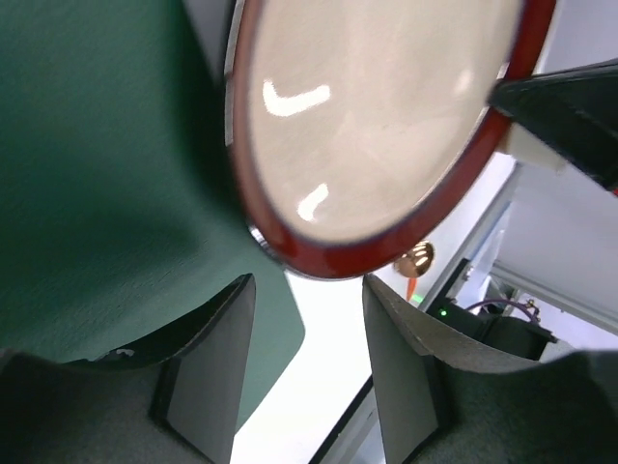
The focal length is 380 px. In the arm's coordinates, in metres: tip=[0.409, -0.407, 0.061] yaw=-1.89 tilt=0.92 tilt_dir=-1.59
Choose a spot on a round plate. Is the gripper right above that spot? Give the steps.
Round plate: pixel (363, 130)
Going straight down, the gripper lands at: (237, 242)
Error right in the picture ≈ 0.067 m
Error up in the picture ≈ 0.035 m
Picture right, in the arm's axes = (cos(yaw), sin(yaw)) = (cos(-1.89), sin(-1.89)) = (-0.314, -0.949)
Picture up, in the arm's axes = (-sin(yaw), cos(yaw)) = (0.949, -0.314)
Move = error right · picture right + error up · picture up = 0.067 · (-0.314, -0.949) + 0.035 · (0.949, -0.314) = (0.012, -0.075) m
Target = tip + move = (0.409, -0.407) + (0.012, -0.075) = (0.421, -0.482) m
Length of the move = √(0.012² + (-0.075)²) = 0.076 m
Lined up (within 0.02 m)? 0.076 ≥ 0.02, so no
